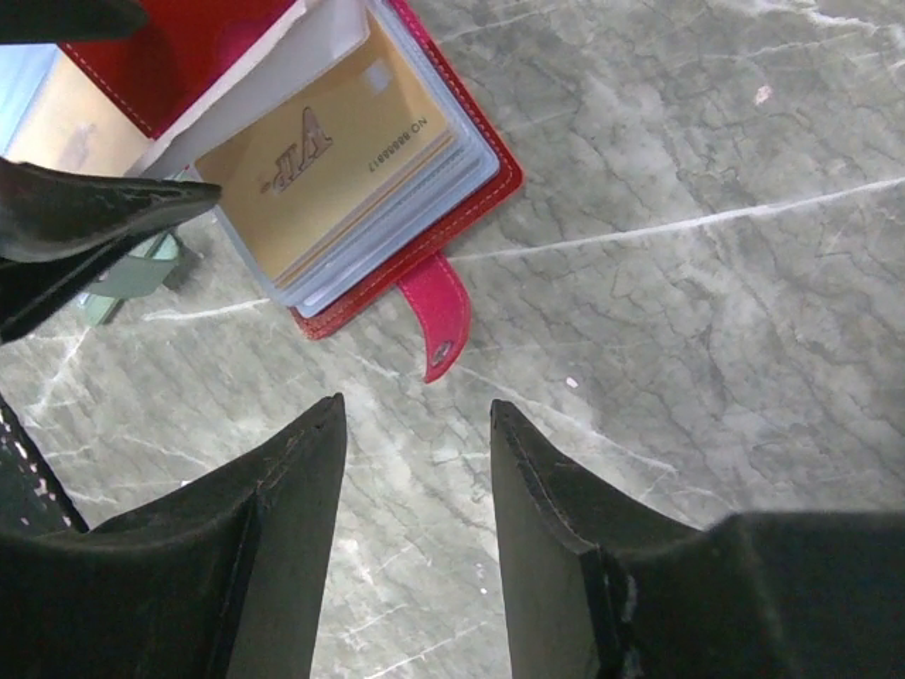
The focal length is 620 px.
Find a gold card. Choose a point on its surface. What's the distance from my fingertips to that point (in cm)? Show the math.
Where the fingertips would meet: pixel (414, 413), depth ≈ 14.9 cm
Gold card: pixel (320, 159), depth ≈ 20.7 cm
Ahead = object depth − fingertip depth = 20.7 − 14.9 = 5.8 cm
Right of the fingertips ≈ -3.4 cm
Down from the fingertips ≈ -7.9 cm
Total distance = √(ahead² + right² + down²) = √(5.8² + (-3.4)² + (-7.9)²) = 10.4 cm
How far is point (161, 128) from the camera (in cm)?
23.0
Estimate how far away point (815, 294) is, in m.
0.19
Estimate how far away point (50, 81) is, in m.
0.25
